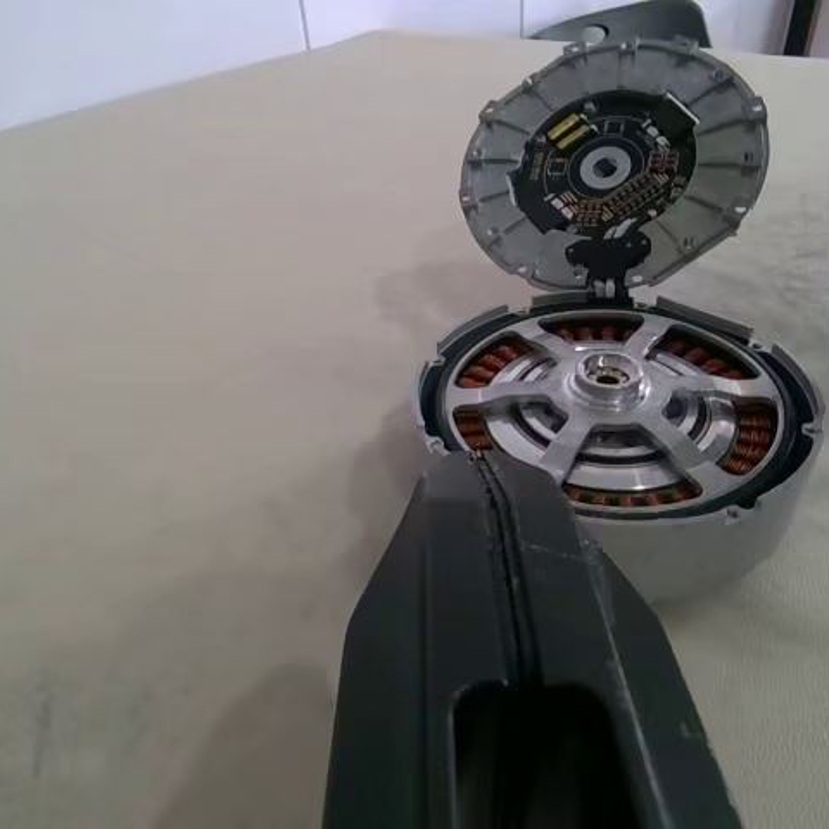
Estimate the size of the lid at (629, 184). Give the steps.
True size ≈ 6.6 cm
Edge pixels: (545, 68), (686, 262)
Apparent size = √((686 - 545)² + (262 - 68)²) = 240 px
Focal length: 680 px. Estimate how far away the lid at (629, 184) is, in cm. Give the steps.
Depth = focal length × true size / apparent size = 680 × 6.6 / 240 = 18.7 cm
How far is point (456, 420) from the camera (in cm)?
16.6
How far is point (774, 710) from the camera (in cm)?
12.9
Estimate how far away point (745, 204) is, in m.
0.180
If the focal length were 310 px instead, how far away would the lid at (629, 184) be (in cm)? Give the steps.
Depth = focal length × true size / apparent size = 310 × 6.6 / 240 = 8.5 cm
